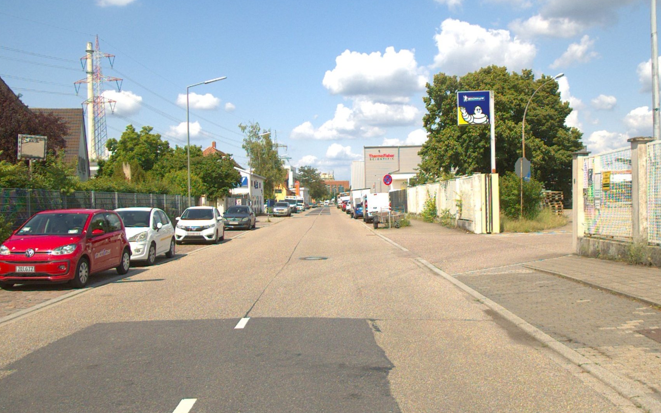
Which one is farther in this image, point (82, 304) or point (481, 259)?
point (481, 259)

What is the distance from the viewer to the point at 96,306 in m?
10.2

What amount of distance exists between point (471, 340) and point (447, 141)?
4632 centimetres

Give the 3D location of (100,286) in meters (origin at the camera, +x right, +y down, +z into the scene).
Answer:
(-4.66, 1.55, 12.77)

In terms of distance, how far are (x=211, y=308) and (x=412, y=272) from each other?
5731mm

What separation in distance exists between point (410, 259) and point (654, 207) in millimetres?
6364

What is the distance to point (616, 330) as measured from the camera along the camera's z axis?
732cm

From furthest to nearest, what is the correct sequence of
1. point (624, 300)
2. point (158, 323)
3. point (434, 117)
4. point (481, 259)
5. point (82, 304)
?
1. point (434, 117)
2. point (481, 259)
3. point (82, 304)
4. point (624, 300)
5. point (158, 323)

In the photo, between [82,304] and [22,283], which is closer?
[82,304]

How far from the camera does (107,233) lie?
1301 cm

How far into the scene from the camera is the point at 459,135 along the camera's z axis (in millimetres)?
54704

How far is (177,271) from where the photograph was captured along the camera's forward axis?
15.2 meters

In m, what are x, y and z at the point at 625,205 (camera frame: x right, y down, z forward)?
(6.40, -0.01, 13.47)

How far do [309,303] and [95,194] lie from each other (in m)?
16.6

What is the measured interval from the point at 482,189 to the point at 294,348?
70.6 ft

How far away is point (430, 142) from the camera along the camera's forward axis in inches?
2222

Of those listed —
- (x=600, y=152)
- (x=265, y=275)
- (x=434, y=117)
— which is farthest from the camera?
(x=434, y=117)

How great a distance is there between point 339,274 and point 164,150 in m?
45.5

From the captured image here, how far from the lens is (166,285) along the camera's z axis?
41.0 ft

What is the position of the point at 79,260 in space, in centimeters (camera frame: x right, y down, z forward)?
(-481, 98, 1207)

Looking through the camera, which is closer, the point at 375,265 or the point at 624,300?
the point at 624,300

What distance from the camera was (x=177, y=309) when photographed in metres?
9.46

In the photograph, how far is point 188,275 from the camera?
14.2m
